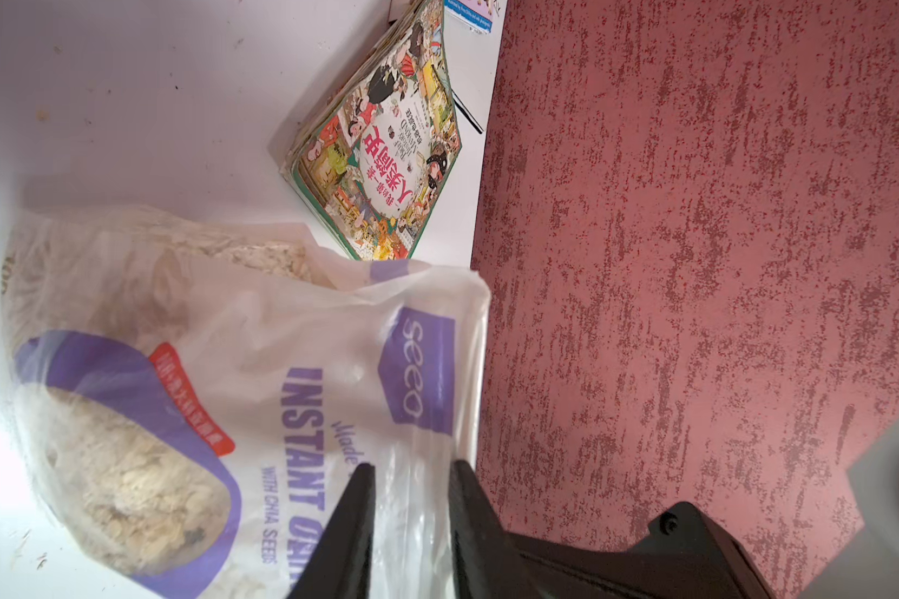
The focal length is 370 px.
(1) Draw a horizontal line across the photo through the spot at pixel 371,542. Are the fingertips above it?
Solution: Yes.
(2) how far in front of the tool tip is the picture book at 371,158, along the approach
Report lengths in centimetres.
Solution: 28.2 centimetres or so.
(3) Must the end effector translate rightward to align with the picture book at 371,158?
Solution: No.
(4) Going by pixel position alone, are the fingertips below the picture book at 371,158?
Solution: Yes.
